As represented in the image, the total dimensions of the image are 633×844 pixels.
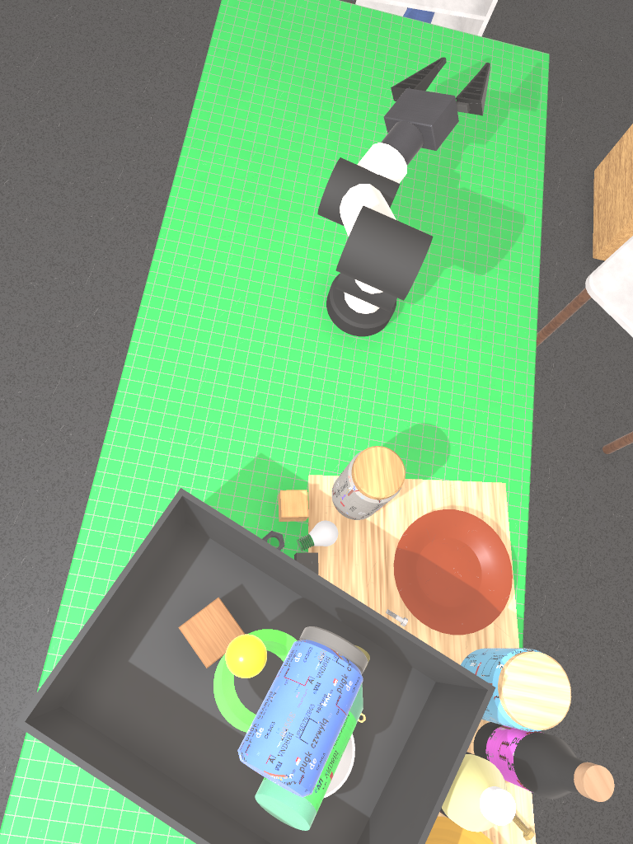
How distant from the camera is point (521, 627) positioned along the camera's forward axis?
0.886 m

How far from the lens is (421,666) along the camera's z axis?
0.799 metres

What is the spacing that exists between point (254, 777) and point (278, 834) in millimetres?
65

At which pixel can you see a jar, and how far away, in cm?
(522,687), 72.5 cm

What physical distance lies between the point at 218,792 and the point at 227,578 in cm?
23.7

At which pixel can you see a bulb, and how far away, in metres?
[319,536], 0.854 metres

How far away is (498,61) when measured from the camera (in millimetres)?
1191

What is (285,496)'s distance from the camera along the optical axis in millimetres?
857

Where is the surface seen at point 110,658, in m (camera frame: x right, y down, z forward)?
(-0.241, 0.276, 0.797)

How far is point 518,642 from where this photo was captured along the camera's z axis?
2.884 ft

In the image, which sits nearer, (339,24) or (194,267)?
(194,267)

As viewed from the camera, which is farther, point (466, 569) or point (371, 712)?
point (466, 569)

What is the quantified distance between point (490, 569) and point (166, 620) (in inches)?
16.45

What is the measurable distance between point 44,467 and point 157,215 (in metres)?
0.827

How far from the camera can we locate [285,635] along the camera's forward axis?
2.439 feet

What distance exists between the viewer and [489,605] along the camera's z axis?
87.4 cm

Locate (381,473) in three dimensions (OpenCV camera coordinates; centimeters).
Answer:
(7.4, 5.9, 77.7)

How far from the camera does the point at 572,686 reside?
180.8cm

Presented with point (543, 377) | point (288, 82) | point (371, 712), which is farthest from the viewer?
point (543, 377)
